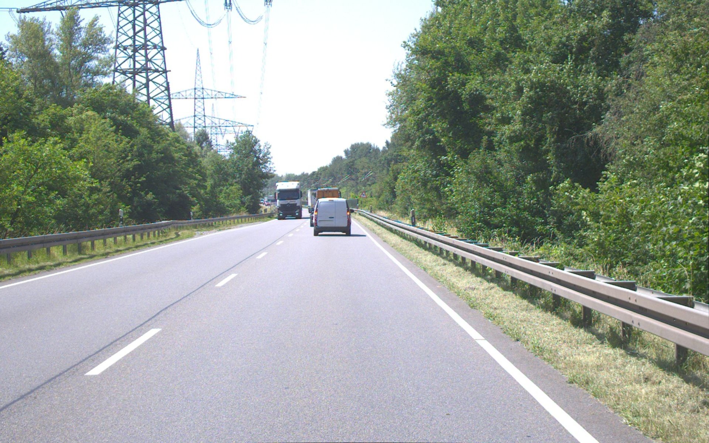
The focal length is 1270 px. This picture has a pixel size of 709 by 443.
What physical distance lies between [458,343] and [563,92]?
23770 millimetres

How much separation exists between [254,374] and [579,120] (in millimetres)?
27116

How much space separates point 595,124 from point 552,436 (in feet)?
97.7

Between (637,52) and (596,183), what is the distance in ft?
13.1

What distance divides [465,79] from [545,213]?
11983 mm

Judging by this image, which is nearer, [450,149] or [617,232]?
[617,232]

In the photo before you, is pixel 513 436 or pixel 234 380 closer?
pixel 513 436

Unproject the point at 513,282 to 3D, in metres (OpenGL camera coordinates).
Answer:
(2.74, -1.10, -21.46)

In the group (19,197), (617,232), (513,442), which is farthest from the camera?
(19,197)

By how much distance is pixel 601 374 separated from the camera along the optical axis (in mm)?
10758

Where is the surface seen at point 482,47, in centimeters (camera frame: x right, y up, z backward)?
(570, 739, -5550)

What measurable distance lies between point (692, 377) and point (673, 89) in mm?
16655

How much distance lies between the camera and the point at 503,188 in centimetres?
4385

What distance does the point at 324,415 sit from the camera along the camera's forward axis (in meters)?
9.10

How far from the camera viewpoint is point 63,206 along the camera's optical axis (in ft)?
174

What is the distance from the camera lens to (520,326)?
49.1ft

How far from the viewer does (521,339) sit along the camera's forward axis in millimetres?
13819

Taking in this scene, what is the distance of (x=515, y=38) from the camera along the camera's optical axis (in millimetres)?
54051

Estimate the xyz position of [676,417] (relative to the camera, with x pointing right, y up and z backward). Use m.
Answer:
(2.23, -1.37, -8.70)

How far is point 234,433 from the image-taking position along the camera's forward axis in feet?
27.3

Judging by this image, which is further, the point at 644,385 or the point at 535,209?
the point at 535,209

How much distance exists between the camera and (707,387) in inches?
376

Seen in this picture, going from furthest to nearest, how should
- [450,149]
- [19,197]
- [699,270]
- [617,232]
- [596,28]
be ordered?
[450,149]
[19,197]
[596,28]
[617,232]
[699,270]
